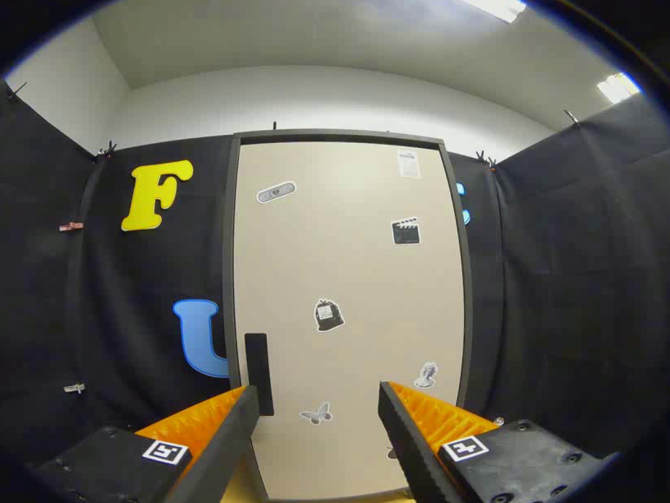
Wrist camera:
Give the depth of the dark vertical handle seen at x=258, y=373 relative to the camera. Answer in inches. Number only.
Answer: 12.1
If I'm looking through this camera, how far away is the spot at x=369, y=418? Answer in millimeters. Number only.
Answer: 310
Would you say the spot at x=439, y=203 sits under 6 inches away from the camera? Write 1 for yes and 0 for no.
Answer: 0
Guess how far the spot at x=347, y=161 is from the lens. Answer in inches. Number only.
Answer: 15.2
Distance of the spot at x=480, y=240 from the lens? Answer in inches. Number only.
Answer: 38.5
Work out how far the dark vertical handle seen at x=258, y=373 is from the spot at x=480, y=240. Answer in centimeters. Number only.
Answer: 99.3
